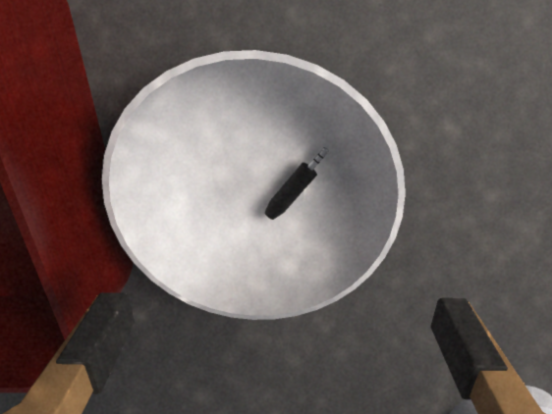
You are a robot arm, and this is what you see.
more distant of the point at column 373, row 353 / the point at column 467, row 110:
the point at column 373, row 353
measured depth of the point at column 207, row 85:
169 mm
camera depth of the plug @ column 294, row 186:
195 mm
